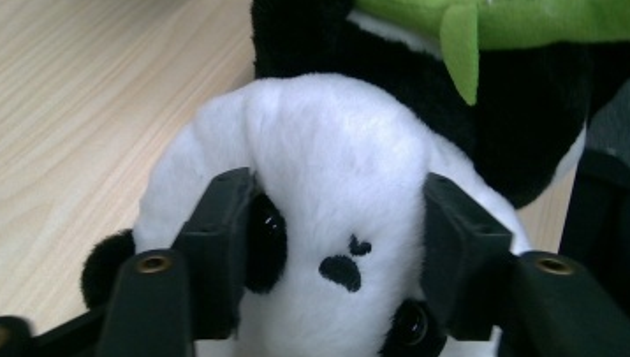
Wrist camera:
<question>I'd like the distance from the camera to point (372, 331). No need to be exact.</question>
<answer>9 centimeters</answer>
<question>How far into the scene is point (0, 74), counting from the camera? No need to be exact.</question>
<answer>21 centimeters</answer>
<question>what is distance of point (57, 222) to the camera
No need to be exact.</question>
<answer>18 centimeters</answer>
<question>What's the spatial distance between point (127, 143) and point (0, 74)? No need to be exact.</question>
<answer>9 centimeters</answer>
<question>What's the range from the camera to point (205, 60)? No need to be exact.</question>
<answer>24 centimeters</answer>
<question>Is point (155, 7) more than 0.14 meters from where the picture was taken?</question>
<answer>yep</answer>
